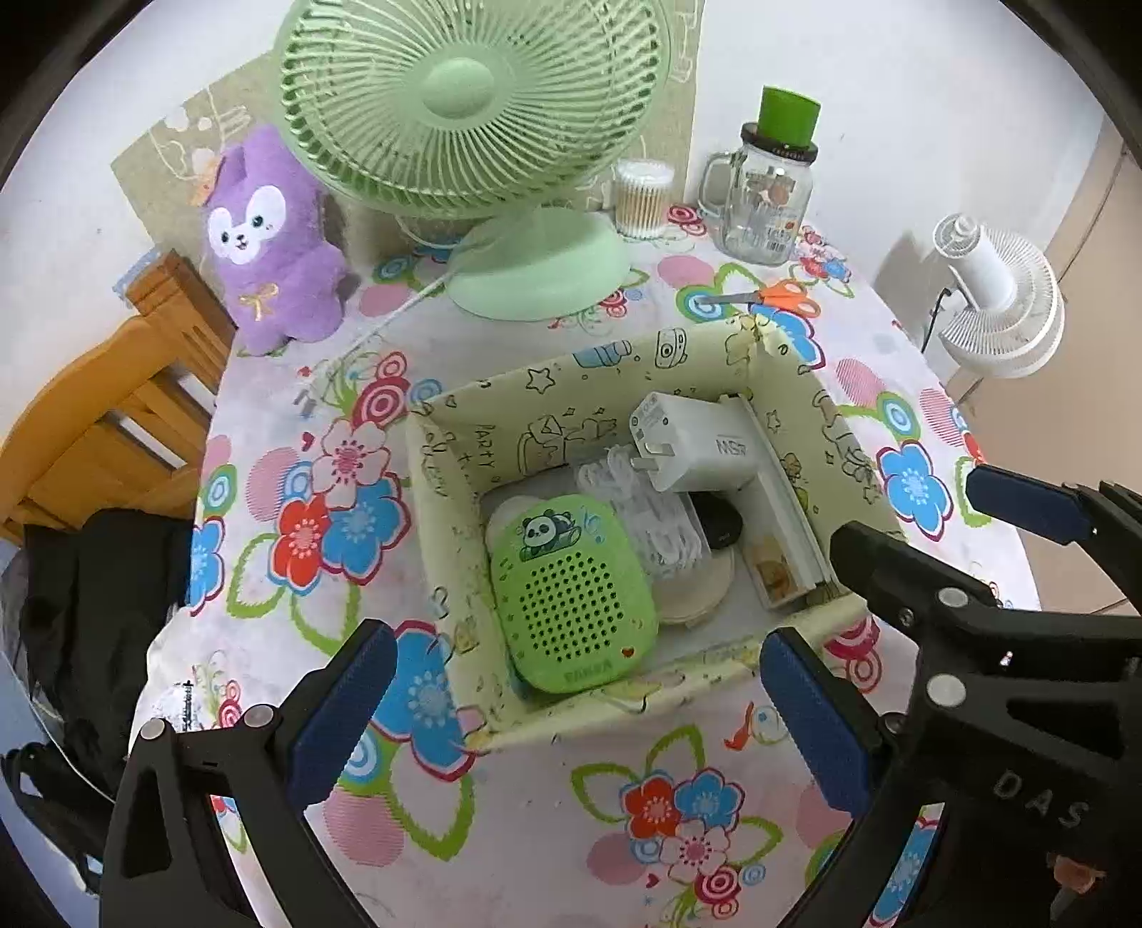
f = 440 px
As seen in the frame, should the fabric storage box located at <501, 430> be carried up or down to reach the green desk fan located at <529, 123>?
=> up
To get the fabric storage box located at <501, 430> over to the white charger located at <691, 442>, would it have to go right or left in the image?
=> right
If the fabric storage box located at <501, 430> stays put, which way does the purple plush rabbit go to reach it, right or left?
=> right
